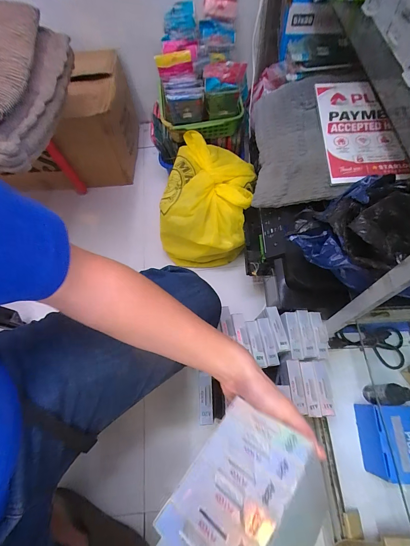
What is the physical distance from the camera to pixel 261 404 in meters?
0.315

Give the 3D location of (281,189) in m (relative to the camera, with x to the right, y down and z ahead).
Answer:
(0.174, -0.191, 0.616)

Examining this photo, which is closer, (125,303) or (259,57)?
(125,303)

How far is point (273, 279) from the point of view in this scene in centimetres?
72.9

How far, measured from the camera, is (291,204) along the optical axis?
622mm

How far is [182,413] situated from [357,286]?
515mm

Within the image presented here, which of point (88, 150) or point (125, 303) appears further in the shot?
point (88, 150)

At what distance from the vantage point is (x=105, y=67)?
936 mm

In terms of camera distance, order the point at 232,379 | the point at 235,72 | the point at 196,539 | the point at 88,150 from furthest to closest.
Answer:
the point at 88,150 → the point at 235,72 → the point at 232,379 → the point at 196,539

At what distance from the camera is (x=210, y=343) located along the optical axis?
0.340m

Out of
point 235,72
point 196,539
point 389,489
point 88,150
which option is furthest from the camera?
point 88,150

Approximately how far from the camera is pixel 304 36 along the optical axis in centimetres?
76.6

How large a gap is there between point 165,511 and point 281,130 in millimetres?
756

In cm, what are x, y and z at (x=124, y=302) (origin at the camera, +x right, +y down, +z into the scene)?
(-9.7, 3.5, 32.3)

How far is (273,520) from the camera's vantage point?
247 mm

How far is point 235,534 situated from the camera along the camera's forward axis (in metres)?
0.246

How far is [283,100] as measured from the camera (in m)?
0.701

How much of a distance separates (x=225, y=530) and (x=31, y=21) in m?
0.879

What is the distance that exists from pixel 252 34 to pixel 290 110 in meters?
0.453

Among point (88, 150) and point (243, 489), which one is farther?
point (88, 150)

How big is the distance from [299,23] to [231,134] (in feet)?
1.080

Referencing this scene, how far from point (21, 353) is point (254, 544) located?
1.210ft

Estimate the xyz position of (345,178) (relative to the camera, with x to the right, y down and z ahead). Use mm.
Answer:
(303, -203, 578)
